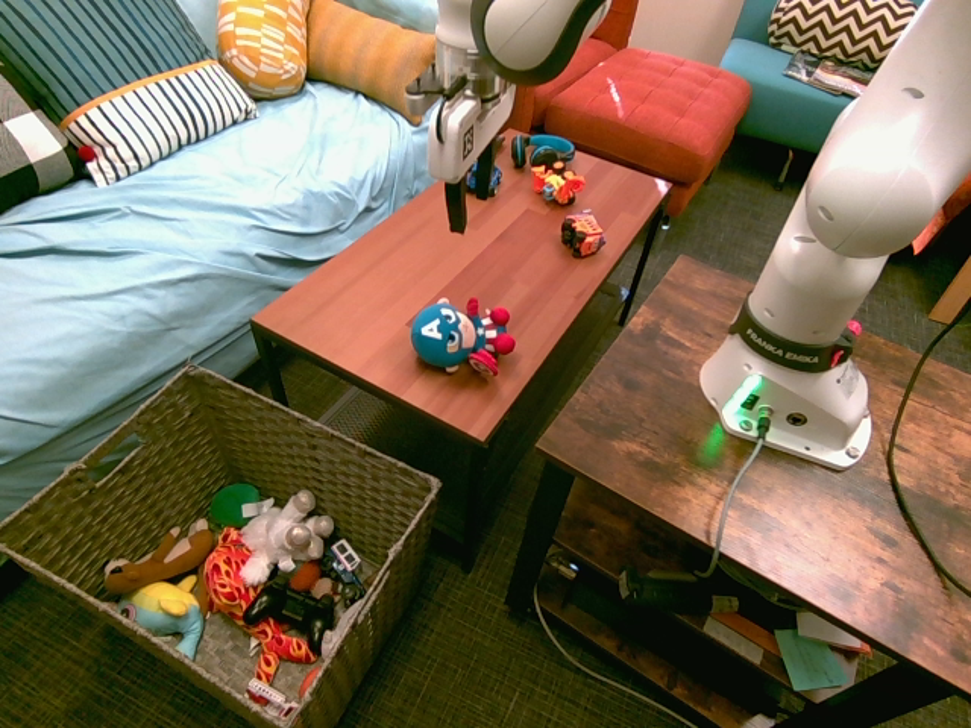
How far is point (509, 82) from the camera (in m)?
0.655
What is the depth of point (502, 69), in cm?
53.0
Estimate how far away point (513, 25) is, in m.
0.493
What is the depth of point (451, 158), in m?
0.638
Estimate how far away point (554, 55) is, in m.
0.507
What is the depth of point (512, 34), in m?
0.498
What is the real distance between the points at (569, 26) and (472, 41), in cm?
14.9
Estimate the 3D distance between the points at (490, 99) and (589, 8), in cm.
19.9
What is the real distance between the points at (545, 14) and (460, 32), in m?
0.148
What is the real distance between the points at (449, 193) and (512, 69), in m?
0.215
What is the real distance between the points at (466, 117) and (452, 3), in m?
0.104
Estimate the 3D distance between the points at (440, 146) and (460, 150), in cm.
2.3
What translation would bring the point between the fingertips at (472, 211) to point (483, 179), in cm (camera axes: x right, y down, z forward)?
1.4, -4.5, 0.6
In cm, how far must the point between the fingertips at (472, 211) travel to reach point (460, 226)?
5.0
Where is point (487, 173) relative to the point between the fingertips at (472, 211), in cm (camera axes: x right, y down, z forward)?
2.0, -5.0, -0.3
